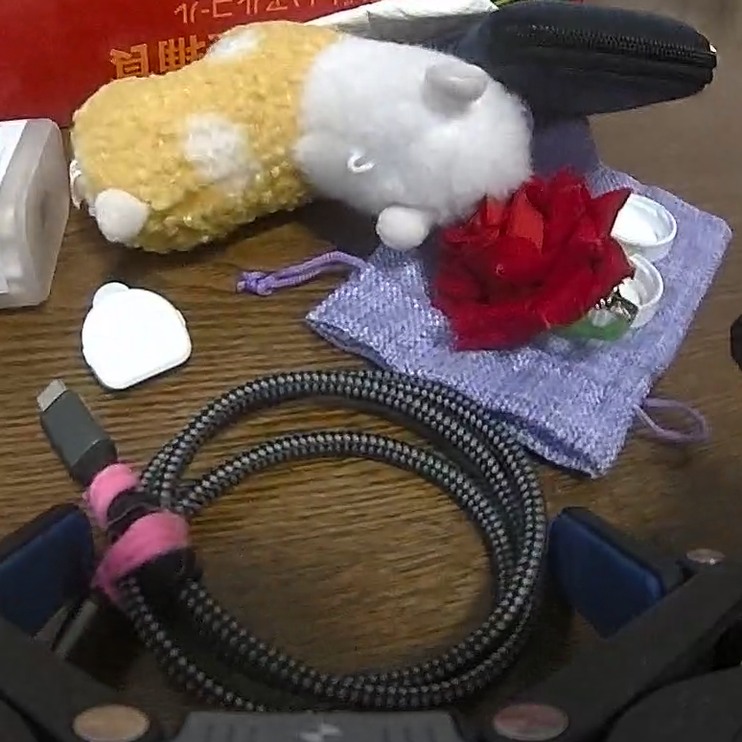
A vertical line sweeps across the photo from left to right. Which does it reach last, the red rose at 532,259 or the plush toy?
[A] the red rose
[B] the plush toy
A

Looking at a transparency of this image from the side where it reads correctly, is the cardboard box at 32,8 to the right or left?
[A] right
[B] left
B

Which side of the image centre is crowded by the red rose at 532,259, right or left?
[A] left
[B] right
B

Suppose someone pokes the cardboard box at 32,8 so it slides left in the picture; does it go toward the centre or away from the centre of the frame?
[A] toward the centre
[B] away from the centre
B

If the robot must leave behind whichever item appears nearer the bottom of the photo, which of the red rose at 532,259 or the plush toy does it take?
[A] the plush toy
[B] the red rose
A

